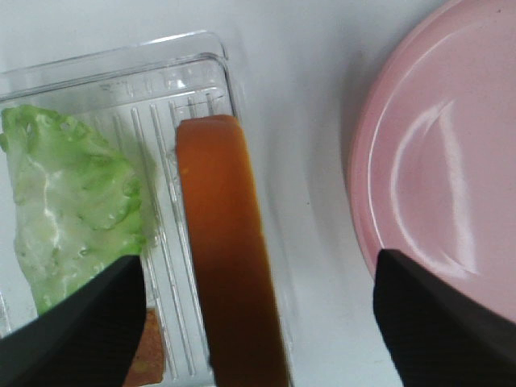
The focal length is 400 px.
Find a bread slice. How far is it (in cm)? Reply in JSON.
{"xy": [230, 266], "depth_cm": 9.4}
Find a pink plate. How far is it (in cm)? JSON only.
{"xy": [434, 177], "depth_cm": 22.4}
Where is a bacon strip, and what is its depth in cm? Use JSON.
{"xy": [149, 359], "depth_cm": 23.3}
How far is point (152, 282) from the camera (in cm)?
23.5
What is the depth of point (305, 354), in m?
0.237
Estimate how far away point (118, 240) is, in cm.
20.2
